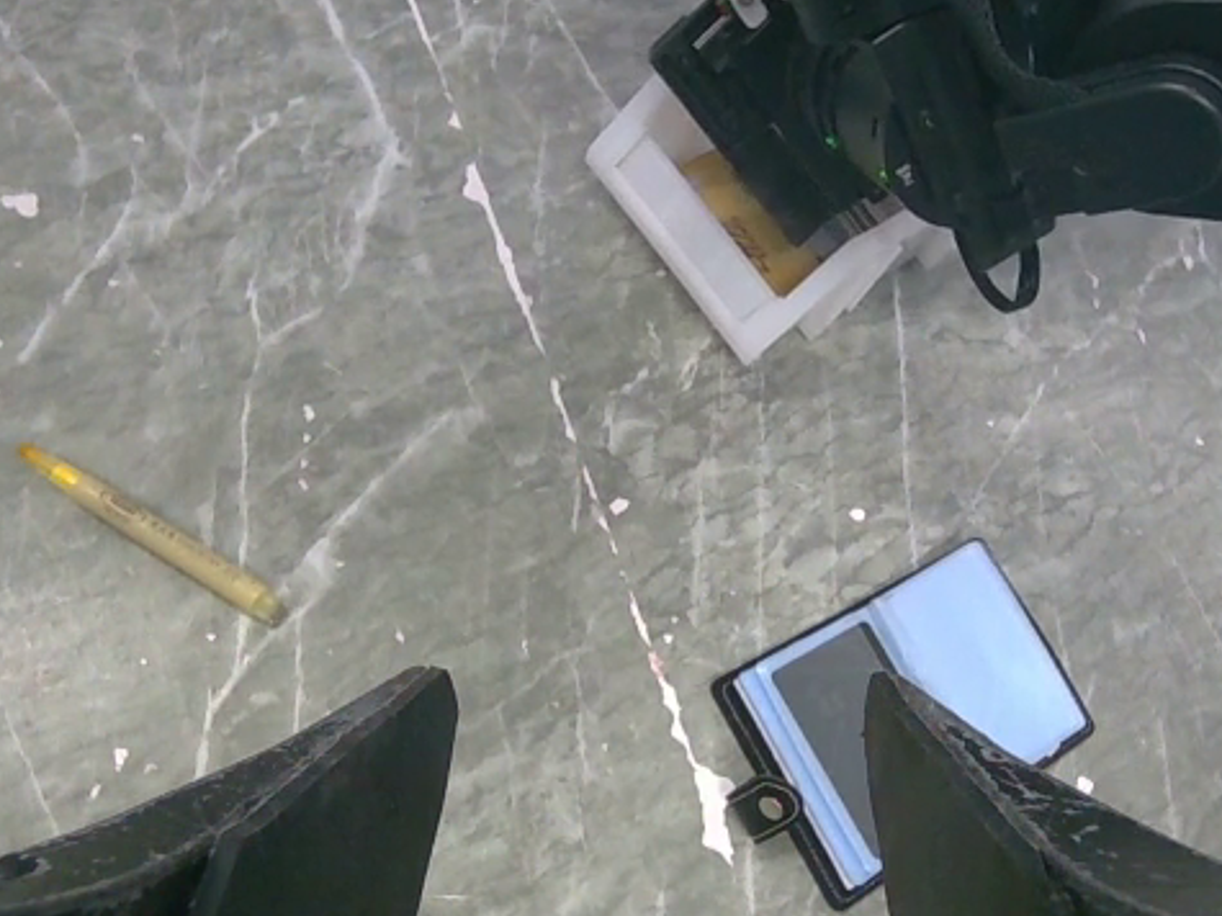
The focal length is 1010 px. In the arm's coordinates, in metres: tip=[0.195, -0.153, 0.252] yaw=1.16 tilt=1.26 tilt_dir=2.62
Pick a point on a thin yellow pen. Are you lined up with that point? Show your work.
Thin yellow pen: pixel (114, 508)
Spot straight below the gripper: (485, 852)
Gap right in the picture ≈ -0.143 m
Gap up in the picture ≈ 0.112 m
Picture right, in the arm's axes = (cos(yaw), sin(yaw)) = (cos(1.16), sin(1.16)) = (0.399, 0.917)
Picture up, in the arm's axes = (-sin(yaw), cos(yaw)) = (-0.917, 0.399)
Move = gap right × picture right + gap up × picture up = -0.143 × (0.399, 0.917) + 0.112 × (-0.917, 0.399) = (-0.160, -0.086) m
New position = tip + move = (0.195, -0.153) + (-0.160, -0.086) = (0.035, -0.239) m
Length of the move = √((-0.160)² + (-0.086)²) = 0.182 m
Lined up (within 0.02 m)? 0.182 ≥ 0.02, so no
